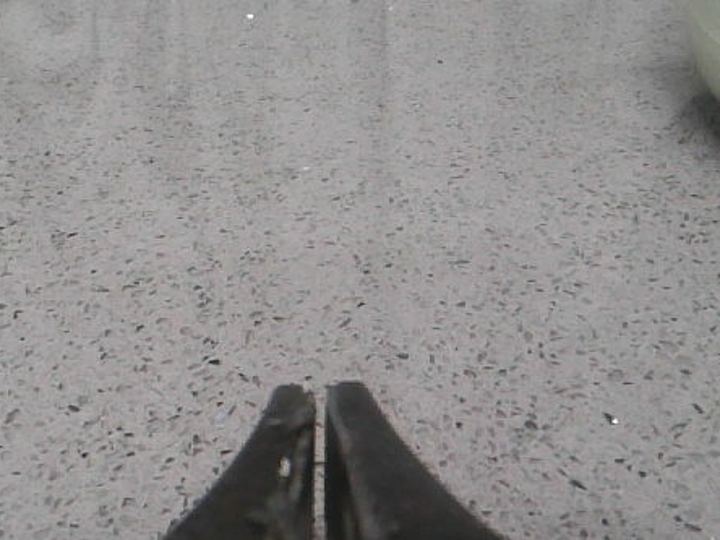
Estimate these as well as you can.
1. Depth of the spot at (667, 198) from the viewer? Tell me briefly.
Close to 10.3 in.
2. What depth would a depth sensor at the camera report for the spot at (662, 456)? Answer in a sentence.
It's roughly 6.9 in from the lens.
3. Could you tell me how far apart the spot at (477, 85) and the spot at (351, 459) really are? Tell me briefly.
Estimated: 10.6 in.
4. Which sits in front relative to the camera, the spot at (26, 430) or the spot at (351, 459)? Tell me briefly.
the spot at (351, 459)
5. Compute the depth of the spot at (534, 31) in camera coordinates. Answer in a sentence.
The depth is 15.4 in.
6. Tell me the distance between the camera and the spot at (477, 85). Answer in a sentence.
That's 13.3 in.
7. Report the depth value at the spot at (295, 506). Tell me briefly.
Depth: 3.5 in.
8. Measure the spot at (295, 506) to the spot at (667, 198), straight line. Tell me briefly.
Approximately 8.2 in.
